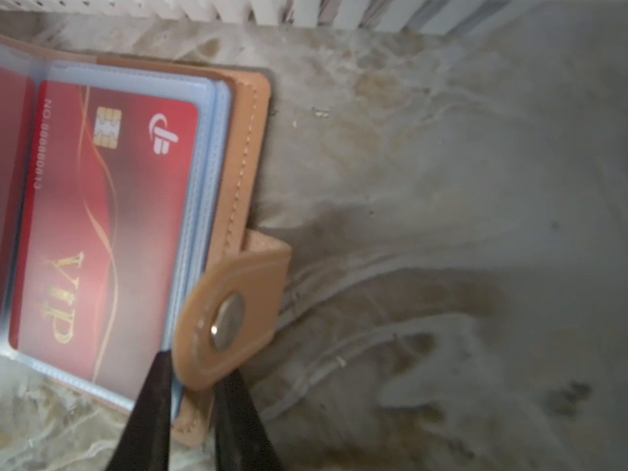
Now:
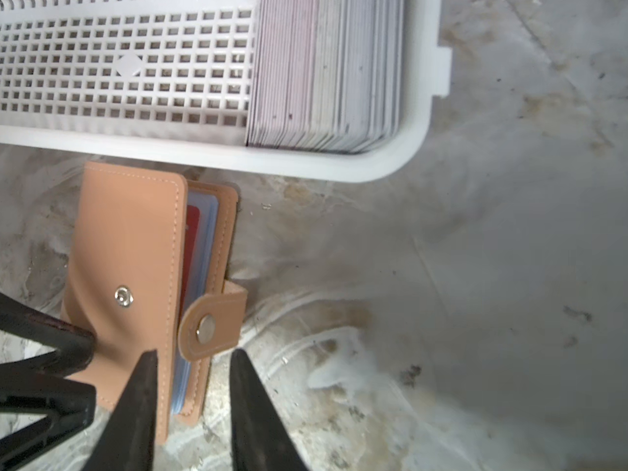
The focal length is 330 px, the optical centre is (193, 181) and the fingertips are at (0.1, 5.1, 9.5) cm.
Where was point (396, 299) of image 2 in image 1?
[552, 273]
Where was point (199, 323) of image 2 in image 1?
[217, 312]
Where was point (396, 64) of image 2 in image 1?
out of view
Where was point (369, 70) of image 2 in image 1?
out of view
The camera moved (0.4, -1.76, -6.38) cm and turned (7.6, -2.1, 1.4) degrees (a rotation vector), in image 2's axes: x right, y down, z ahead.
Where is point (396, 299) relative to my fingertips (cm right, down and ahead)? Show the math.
In image 1: (552, 273)
Lens distortion: small
Without the rotation = (552, 273) rotated by (-7.6, 2.1, -1.4) degrees = (601, 318)
Disparity in x = 601 - 396 = 205 px
Pixels from centre = 601 - 193 = 408 px
Depth = (focal length * move right - pixels from centre * move ahead) / disparity = (330 * 0.4 - 408 * (-6.38)) / 205 = (132 - (-2603.04)) / 205 = 2735.04 / 205 = 13.3 cm
Right of the camera ~ 8.2 cm
Down from the camera ~ 4.5 cm
From the fingertips = (right, down, depth) - fingertips = (8.2, 4.5, 13.3) - (0.1, 5.1, 9.5) = (8.1, -0.6, 3.8) cm
Would the fingertips close on that exact spot? no
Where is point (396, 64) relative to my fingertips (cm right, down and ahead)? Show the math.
In image 1: out of view, so can't triangulate
Estimated depth ~ 9.3 cm
Right of the camera ~ 5.7 cm
Down from the camera ~ -3.1 cm
From the fingertips = (right, down, depth) - fingertips = (5.7, -3.1, 9.3) - (0.1, 5.1, 9.5) = (5.6, -8.2, -0.2) cm
Would the fingertips close on that exact spot? no
